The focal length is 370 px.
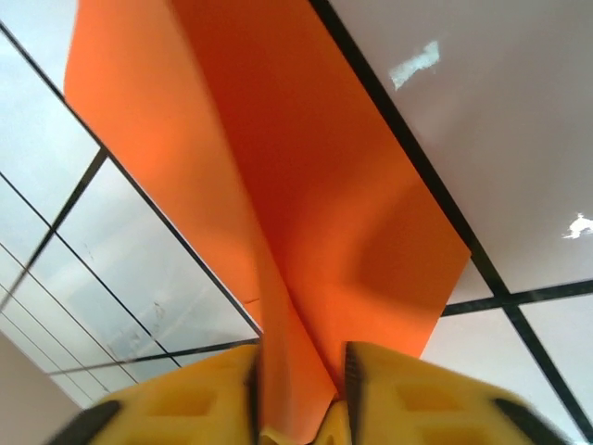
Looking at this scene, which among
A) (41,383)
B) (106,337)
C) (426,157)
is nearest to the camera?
(426,157)

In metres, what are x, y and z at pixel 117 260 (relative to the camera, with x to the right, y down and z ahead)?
(-0.092, 0.017, 0.187)

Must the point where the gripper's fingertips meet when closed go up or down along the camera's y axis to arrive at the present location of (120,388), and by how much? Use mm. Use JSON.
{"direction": "down", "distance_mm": 119}

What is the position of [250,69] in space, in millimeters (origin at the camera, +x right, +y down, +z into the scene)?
(-11, -38, 89)

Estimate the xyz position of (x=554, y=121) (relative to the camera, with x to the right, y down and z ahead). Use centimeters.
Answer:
(4.7, -1.9, 6.6)

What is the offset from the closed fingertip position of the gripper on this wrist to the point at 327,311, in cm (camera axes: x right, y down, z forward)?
(0.8, -0.6, 2.8)

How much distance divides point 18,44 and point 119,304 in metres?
0.145

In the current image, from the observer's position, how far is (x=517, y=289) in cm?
8.8

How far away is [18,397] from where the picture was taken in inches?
21.88

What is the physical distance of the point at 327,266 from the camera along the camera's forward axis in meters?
0.112

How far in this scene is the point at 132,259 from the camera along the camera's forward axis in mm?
178

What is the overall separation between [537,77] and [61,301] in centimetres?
32.0

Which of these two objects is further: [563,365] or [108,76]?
[108,76]

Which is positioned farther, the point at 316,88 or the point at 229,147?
the point at 229,147

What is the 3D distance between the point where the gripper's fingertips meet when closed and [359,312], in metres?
0.029

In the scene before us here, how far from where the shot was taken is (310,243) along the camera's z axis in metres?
0.110

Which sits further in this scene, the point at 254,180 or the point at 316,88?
the point at 254,180

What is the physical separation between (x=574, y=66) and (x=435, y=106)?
0.023 metres

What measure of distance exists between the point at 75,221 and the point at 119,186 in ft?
0.188

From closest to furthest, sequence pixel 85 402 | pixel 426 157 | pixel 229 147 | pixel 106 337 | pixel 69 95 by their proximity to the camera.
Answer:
pixel 426 157 → pixel 229 147 → pixel 69 95 → pixel 106 337 → pixel 85 402

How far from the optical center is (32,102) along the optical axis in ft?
0.471

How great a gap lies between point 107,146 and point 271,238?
0.242 ft

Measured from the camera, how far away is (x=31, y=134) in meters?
0.159

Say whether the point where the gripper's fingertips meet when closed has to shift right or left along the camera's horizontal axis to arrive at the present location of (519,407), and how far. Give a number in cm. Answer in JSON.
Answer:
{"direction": "right", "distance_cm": 3.5}

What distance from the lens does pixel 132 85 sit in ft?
0.367

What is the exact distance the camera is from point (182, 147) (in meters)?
0.116

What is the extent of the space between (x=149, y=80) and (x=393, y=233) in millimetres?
83
